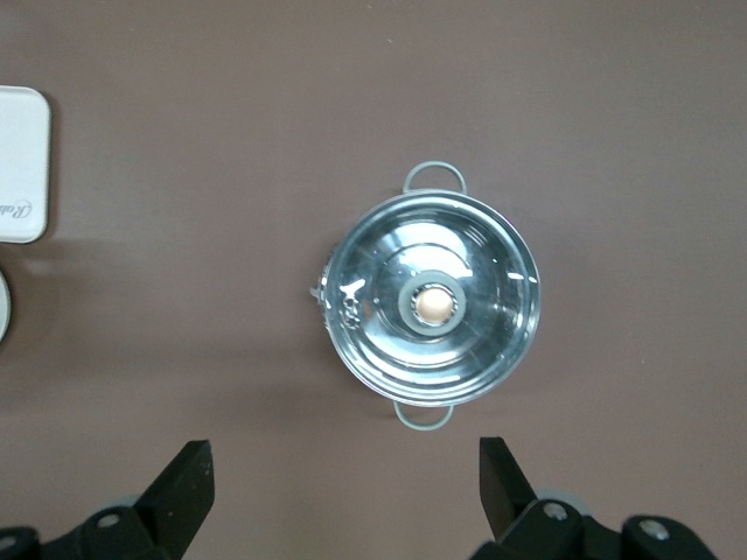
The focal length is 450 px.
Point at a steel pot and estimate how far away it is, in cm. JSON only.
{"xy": [426, 292], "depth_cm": 45.4}
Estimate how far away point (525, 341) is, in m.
0.509
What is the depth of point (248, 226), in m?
0.641
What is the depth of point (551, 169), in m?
0.620
